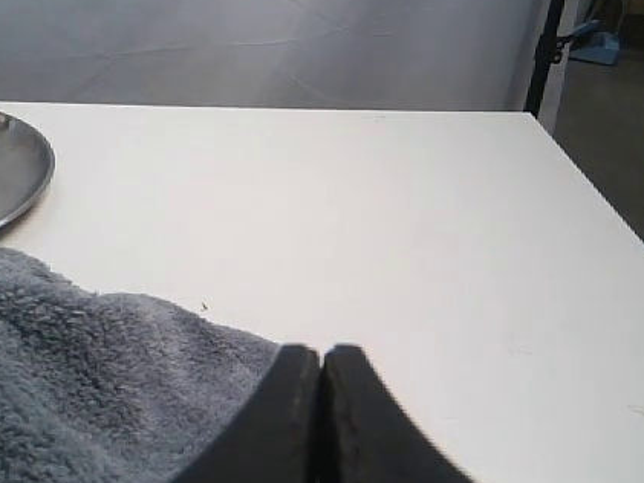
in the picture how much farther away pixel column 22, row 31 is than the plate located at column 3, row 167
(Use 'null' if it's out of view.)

0.501 m.

